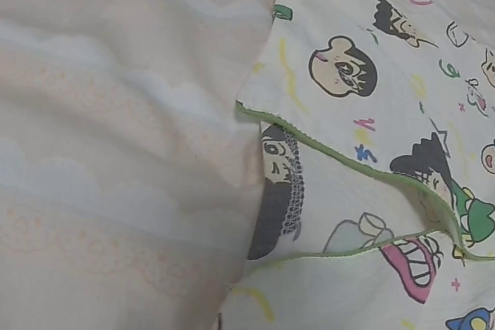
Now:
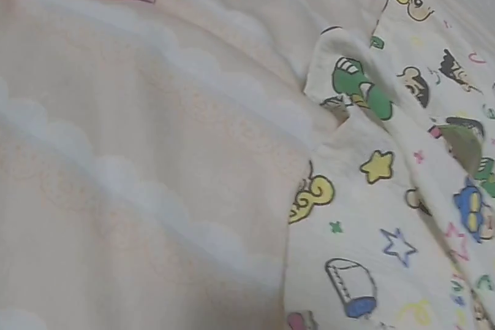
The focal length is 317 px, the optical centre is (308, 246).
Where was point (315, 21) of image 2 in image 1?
[186, 5]
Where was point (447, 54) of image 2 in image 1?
[381, 2]
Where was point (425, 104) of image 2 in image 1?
[370, 88]
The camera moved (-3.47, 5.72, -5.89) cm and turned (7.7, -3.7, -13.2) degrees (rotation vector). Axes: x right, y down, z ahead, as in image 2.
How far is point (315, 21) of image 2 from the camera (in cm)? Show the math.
Same point in image 1: (186, 5)
Lens distortion: too large to triangulate
Depth by eye ~ 22.4 cm
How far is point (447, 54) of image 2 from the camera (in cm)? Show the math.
Same point in image 1: (381, 2)
Lens distortion: too large to triangulate
Depth by eye ~ 27.8 cm
